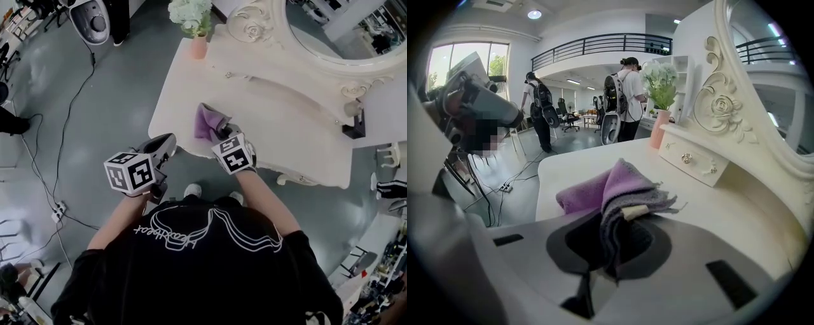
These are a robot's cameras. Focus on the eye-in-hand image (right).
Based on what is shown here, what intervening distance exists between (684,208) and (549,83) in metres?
5.834

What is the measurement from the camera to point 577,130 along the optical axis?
3.327 metres

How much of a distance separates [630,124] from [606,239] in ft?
4.266

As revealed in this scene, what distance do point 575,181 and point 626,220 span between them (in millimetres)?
121

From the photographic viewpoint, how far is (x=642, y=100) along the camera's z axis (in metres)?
1.157

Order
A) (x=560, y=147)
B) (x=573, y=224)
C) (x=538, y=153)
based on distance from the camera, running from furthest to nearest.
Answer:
(x=560, y=147), (x=538, y=153), (x=573, y=224)

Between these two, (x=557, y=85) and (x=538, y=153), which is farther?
(x=557, y=85)

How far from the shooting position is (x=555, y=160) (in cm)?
22.0

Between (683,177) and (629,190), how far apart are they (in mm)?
188

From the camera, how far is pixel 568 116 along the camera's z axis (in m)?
2.896

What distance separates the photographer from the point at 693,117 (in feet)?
0.760

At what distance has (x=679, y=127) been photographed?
0.852 ft

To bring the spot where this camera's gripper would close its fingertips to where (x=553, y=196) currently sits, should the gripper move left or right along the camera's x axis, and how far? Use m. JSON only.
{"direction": "left", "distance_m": 0.082}

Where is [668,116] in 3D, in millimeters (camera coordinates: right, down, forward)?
(189, -143, 266)

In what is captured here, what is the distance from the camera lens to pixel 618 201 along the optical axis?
8.4cm

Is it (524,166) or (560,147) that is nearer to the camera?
(524,166)

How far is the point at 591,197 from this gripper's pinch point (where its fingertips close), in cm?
2.2

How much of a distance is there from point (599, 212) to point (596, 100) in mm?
3011

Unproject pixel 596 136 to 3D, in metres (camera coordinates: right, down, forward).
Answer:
(-0.423, -0.763, 2.831)

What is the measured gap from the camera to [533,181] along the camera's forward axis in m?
1.135

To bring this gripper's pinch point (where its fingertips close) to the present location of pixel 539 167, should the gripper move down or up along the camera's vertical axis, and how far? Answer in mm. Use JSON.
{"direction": "up", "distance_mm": 38}

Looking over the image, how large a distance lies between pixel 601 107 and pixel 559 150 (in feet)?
5.761

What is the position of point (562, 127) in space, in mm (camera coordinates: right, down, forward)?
(-1914, -1373, 3511)

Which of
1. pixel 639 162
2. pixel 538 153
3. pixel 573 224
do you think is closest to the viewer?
pixel 573 224

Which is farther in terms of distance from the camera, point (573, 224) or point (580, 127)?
point (580, 127)

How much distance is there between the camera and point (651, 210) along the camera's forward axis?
0.070m

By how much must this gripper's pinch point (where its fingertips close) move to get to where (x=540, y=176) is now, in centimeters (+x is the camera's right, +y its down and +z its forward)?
(-13.3, -2.3, 6.2)
